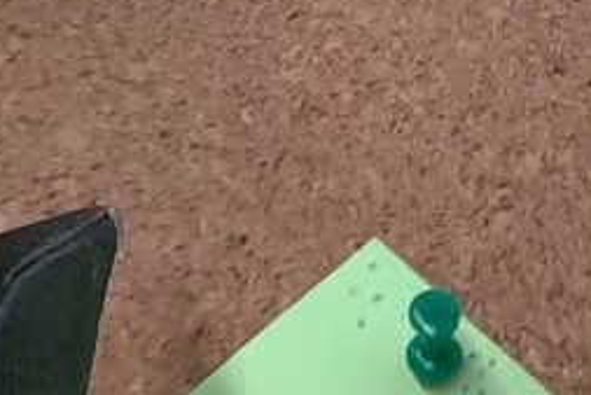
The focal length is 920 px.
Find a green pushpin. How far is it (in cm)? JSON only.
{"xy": [433, 354], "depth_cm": 12.3}
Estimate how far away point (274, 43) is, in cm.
16.0
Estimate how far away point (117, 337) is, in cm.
12.9
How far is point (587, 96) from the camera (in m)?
0.154
